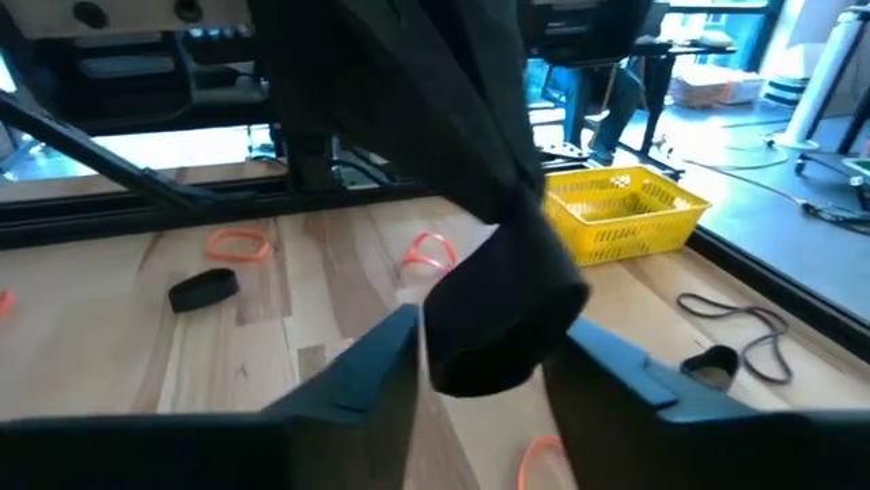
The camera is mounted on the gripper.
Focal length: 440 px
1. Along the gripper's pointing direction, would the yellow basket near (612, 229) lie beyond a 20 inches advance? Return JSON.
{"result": false}
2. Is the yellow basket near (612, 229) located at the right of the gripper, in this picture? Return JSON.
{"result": true}
